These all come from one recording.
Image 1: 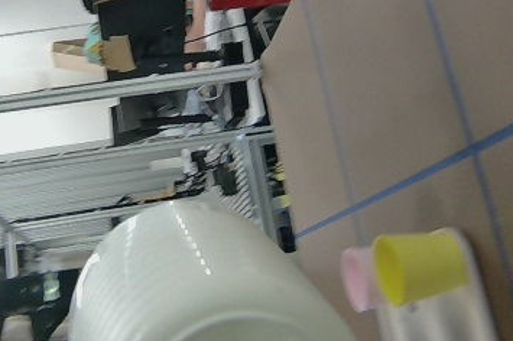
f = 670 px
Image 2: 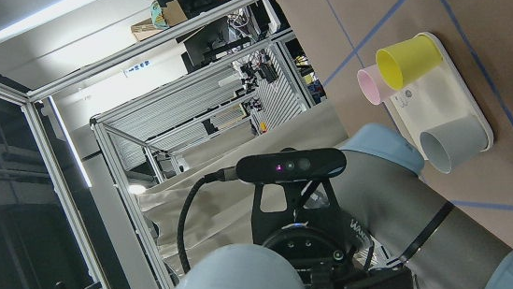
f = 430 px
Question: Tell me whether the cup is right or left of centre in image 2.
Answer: right

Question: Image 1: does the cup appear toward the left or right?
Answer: right

